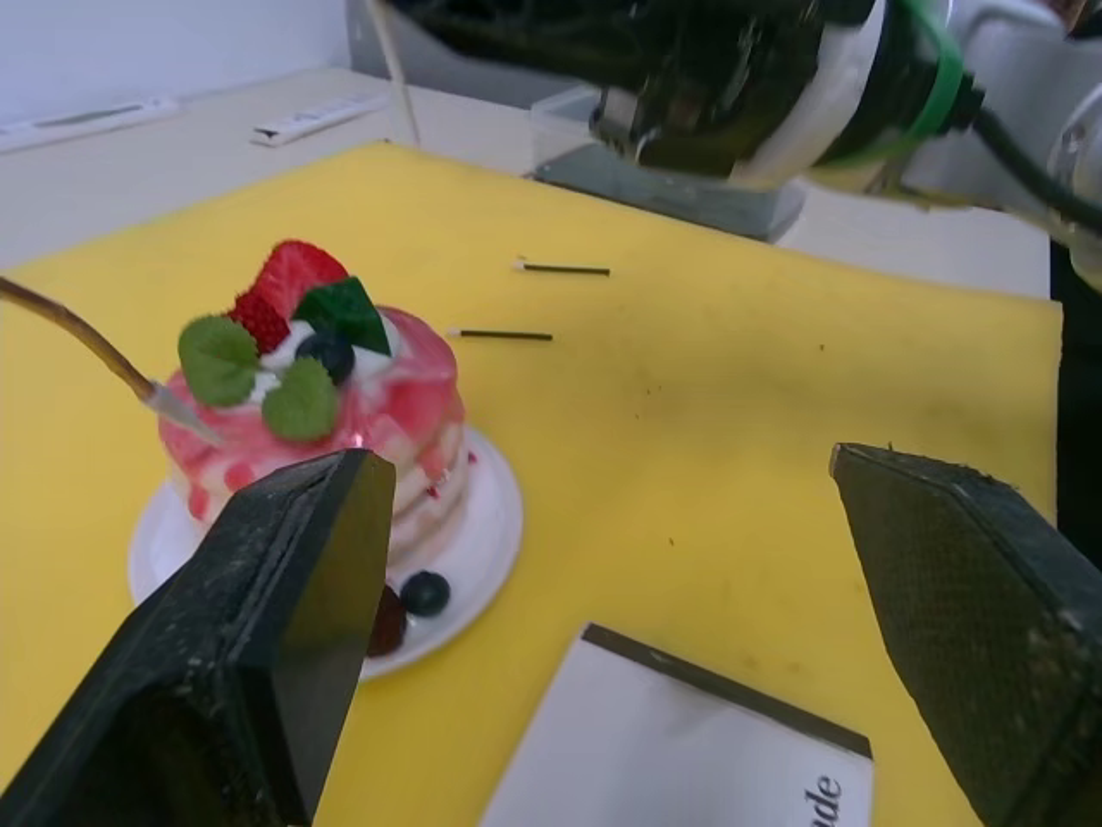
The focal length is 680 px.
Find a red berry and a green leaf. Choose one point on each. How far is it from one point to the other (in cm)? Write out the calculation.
Red berry: pixel (253, 314), depth ≈ 17.9 cm
Green leaf: pixel (219, 357), depth ≈ 17.4 cm
Offset across the image ≈ 1.4 cm
Depth offset = 17.9 − 17.4 = 0.5 cm
Total distance = √(offset across the image² + depth offset²) = √(1.4² + 0.5²) = 1.5 cm
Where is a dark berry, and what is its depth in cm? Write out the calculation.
Location: (426, 593)
Edge pixels: (402, 594), (450, 594)
Size in pixels = 450 − 402 = 48 px
Physical size ≈ 1.4 cm
Distance = focal length × physical size ÷ size in pixels = 680 × 1.4 ÷ 48 = 19.8 cm
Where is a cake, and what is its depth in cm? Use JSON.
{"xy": [307, 371], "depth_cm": 17.0}
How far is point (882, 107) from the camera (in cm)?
17.0
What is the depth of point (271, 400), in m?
0.171
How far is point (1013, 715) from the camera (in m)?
0.063
